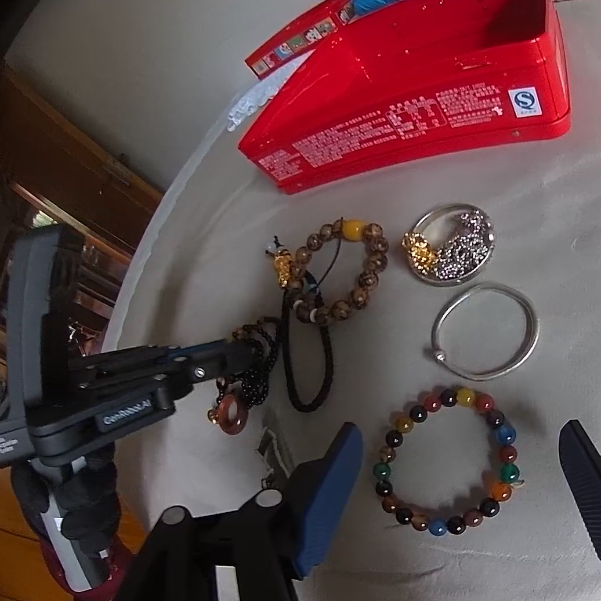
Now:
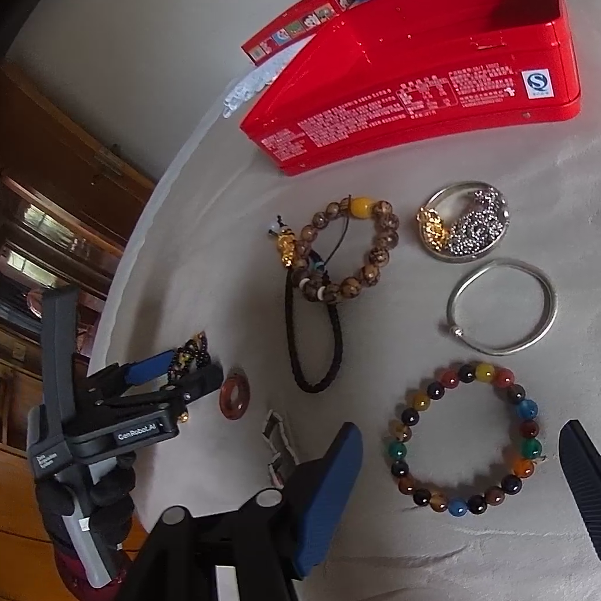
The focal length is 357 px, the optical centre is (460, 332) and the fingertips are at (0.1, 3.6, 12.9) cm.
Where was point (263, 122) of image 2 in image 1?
[259, 143]
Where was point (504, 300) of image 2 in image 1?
[487, 325]
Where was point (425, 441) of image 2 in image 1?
[407, 463]
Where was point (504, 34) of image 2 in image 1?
[489, 53]
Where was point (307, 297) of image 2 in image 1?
[300, 319]
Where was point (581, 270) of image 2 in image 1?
[563, 294]
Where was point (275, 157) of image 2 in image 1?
[273, 176]
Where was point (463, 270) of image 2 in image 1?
[448, 294]
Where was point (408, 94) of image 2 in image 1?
[397, 116]
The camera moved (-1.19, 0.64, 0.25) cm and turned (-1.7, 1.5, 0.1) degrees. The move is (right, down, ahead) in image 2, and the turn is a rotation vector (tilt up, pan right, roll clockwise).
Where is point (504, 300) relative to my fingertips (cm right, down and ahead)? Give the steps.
Match in image 1: (487, 325)
Lens distortion: small
Corrected for the turn = (487, 325) rotated by (1.7, -1.5, -0.1) degrees = (478, 314)
Shift in x = 478 − 504 = -26 px
Pixels from centre = 478 − 460 = 18 px
Depth = (focal length × move right − pixels from centre × move ahead) ÷ shift = (357 × (-1.19) − 18 × 0.25) ÷ (-26) = (-424.83 − 4.5) ÷ (-26) = -429.33 ÷ (-26) = 16.5 cm
Right of the camera = (x − centre x) × depth ÷ focal length = (504 − 460) × 16.5 ÷ 357 = 2.0 cm
Down from the camera = (y − centre y) × depth ÷ focal length = (300 − 332) × 16.5 ÷ 357 = -1.5 cm
Offset = (right, down, depth) − fingertips = (2.0, -1.5, 16.5) − (0.1, 3.6, 12.9) = (1.9, -5.1, 3.6) cm
Between the fingers? no
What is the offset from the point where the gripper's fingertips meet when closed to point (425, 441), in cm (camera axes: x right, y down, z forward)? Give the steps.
Match in image 1: (407, 463)
Lens distortion: small
Corrected for the turn = (407, 463) rotated by (1.7, -1.5, -0.1) degrees = (398, 452)
Shift in x = 398 − 425 = -27 px
Pixels from centre = 398 − 460 = -62 px
Depth = (focal length × move right − pixels from centre × move ahead) ÷ shift = (357 × (-1.19) − (-62) × 0.25) ÷ (-27) = (-424.83 − (-15.5)) ÷ (-27) = -409.33 ÷ (-27) = 15.2 cm
Right of the camera ≈ -1.6 cm
Down from the camera ≈ 4.8 cm
Offset = (right, down, depth) − fingertips = (-1.6, 4.8, 15.2) − (0.1, 3.6, 12.9) = (-1.7, 1.2, 2.3) cm
Between the fingers? no
